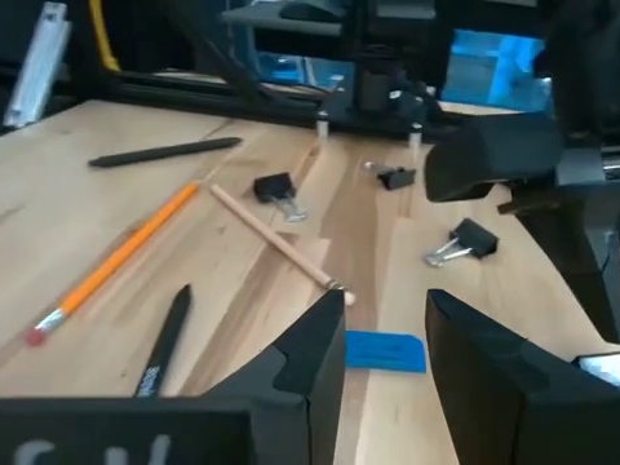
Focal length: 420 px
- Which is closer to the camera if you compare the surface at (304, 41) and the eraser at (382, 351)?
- The eraser at (382, 351) is the nearer one.
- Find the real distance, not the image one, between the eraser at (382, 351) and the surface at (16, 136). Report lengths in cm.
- Close to 43.8 cm.
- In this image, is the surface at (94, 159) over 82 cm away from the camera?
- No
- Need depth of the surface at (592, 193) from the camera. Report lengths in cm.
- It's roughly 15.7 cm from the lens.
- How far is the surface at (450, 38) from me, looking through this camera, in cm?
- I'd estimate 66.3 cm.
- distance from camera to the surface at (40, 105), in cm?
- Its depth is about 49.1 cm.
